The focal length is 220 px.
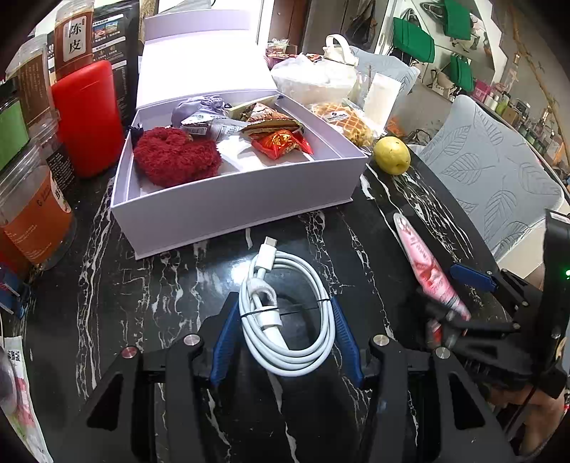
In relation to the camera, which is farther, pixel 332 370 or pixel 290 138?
pixel 290 138

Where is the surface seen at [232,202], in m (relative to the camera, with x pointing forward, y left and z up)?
(0.160, 0.039, 0.029)

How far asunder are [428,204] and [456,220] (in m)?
0.06

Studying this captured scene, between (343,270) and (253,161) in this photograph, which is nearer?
(343,270)

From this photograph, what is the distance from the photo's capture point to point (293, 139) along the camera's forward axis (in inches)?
9.29

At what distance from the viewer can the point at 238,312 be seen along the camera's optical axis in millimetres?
104

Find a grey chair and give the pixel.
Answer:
(492, 171)

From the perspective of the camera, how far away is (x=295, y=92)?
285mm

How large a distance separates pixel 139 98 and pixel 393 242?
38.7cm

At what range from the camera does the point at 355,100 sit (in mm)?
423

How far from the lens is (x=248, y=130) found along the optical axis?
23.6 cm

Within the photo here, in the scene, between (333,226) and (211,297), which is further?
(333,226)

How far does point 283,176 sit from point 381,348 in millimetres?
135

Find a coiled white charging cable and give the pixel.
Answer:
[285, 313]

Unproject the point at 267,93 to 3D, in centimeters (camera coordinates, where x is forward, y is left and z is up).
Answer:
(29.3, 2.6, 23.6)

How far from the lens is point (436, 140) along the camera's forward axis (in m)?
0.49

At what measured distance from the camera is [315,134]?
0.25 metres

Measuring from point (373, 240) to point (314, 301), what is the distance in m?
0.09

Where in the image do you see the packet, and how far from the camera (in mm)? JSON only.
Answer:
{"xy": [428, 270], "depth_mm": 165}

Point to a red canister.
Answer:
[88, 118]

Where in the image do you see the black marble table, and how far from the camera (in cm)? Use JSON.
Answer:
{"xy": [143, 284], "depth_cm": 14.2}

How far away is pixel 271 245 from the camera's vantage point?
0.13 m

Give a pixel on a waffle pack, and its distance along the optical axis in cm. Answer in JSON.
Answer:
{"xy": [346, 119], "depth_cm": 27.8}
